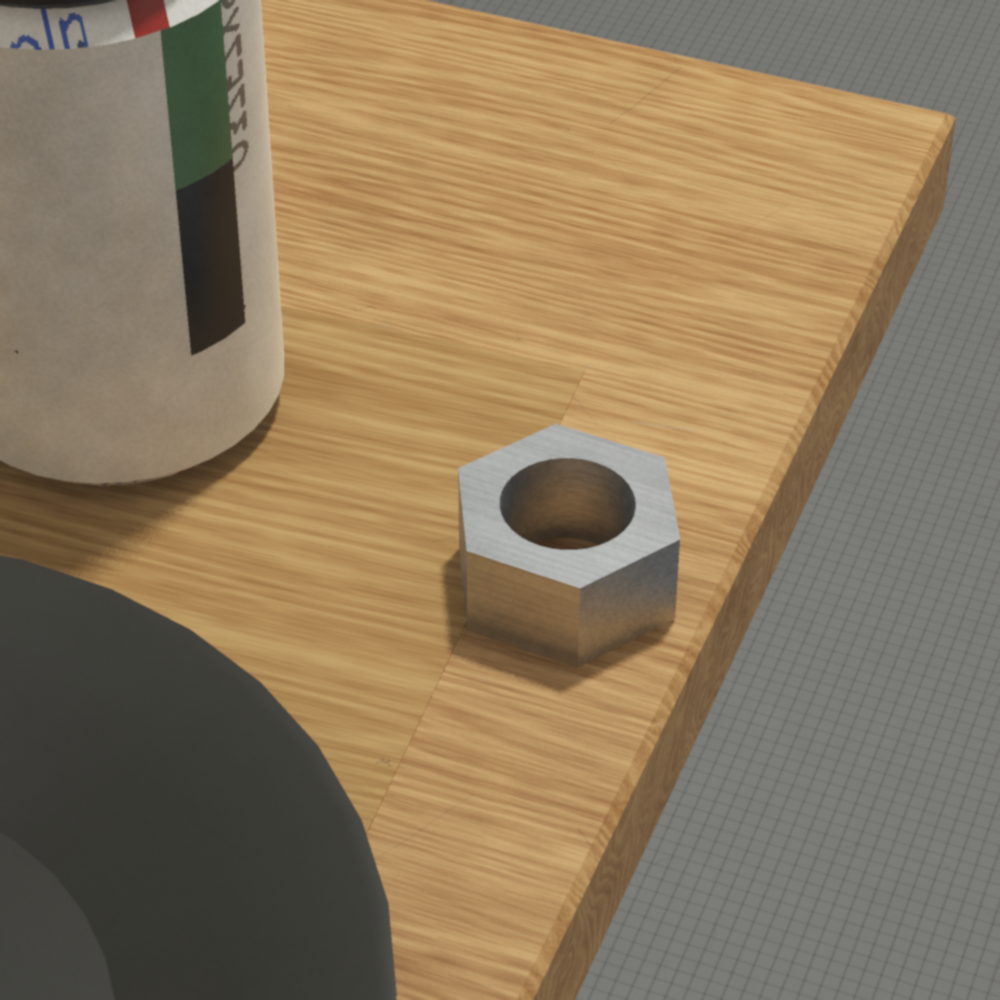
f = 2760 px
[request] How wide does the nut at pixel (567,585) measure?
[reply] 0.040 m.
